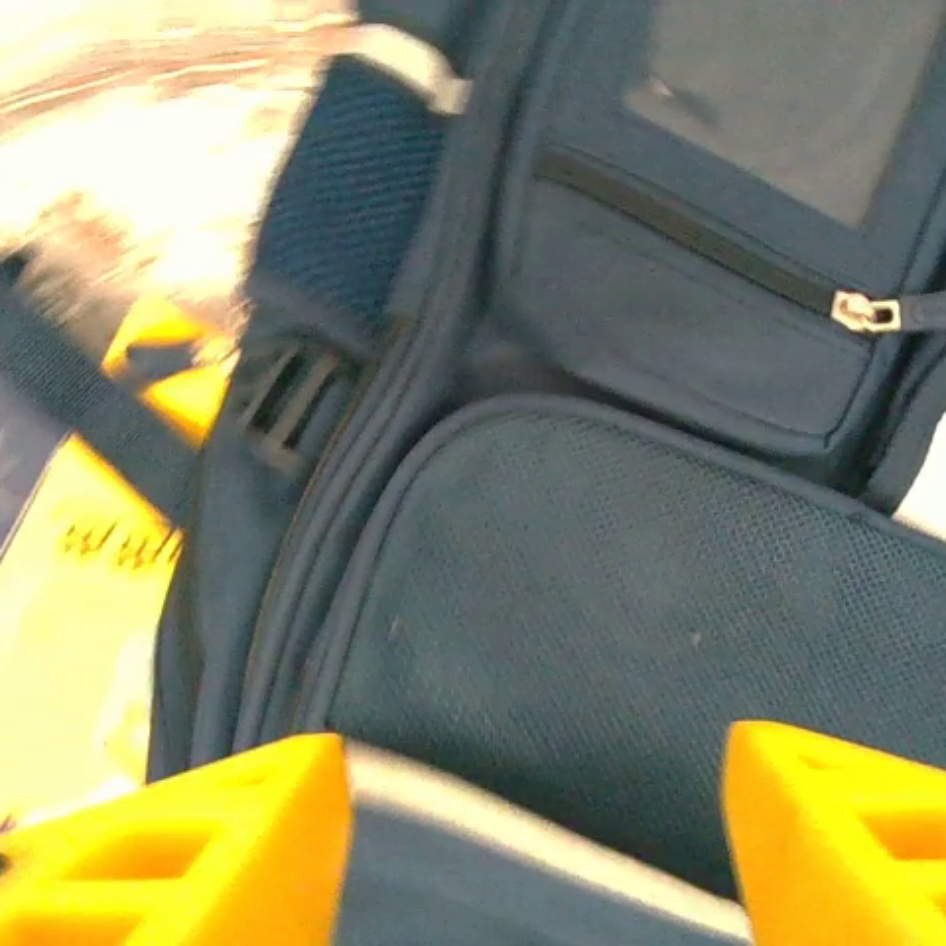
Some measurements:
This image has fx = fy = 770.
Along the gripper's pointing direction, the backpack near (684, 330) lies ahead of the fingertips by 130 mm.
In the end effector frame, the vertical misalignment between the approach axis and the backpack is 20 mm up.
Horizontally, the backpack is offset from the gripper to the right.
